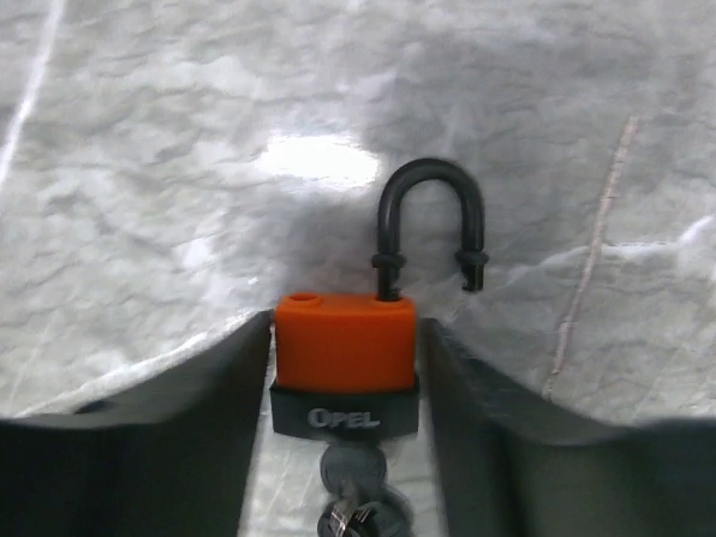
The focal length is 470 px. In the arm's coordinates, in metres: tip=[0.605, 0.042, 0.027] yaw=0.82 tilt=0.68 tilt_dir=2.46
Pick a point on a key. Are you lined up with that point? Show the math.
Key: pixel (352, 466)
Where the gripper would land, going straight down: (349, 326)
Gap right in the image ~ 0.000 m
Gap up in the image ~ -0.050 m
Image right, in the arm's axes = (cos(yaw), sin(yaw)) = (cos(0.82), sin(0.82)) = (0.682, 0.731)
Image up, in the arm's axes = (-sin(yaw), cos(yaw)) = (-0.731, 0.682)
Move = gap right * image right + gap up * image up = 0.000 * (0.682, 0.731) + (-0.050) * (-0.731, 0.682) = (0.037, -0.034) m
New position = tip + move = (0.605, 0.042) + (0.037, -0.034) = (0.642, 0.008) m
Length of the move = sqrt(0.037**2 + (-0.034)**2) = 0.050 m
Lined up (within 0.02 m)? 0.050 >= 0.02, so no
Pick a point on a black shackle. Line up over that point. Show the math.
Black shackle: pixel (430, 168)
Where the gripper would land, going straight down: (349, 326)
Gap right in the image ~ 0.023 m
Gap up in the image ~ 0.049 m
Image right, in the arm's axes = (cos(yaw), sin(yaw)) = (cos(0.82), sin(0.82)) = (0.682, 0.731)
Image up, in the arm's axes = (-sin(yaw), cos(yaw)) = (-0.731, 0.682)
Move = gap right * image right + gap up * image up = 0.023 * (0.682, 0.731) + 0.049 * (-0.731, 0.682) = (-0.020, 0.050) m
New position = tip + move = (0.605, 0.042) + (-0.020, 0.050) = (0.585, 0.092) m
Length of the move = sqrt((-0.020)**2 + 0.050**2) = 0.054 m
Lined up before moving (within 0.02 m)? 0.054 >= 0.02, so no
